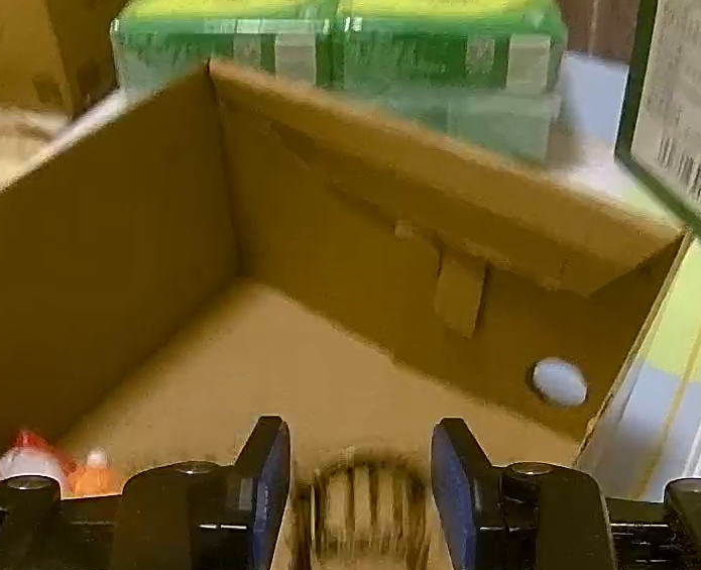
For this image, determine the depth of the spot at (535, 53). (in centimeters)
39.7
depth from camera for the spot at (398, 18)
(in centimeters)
40.3
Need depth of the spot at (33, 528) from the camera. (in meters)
0.079
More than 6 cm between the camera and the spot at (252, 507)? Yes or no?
Yes
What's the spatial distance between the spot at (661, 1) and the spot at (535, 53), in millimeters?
78
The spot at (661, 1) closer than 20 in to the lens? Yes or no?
Yes
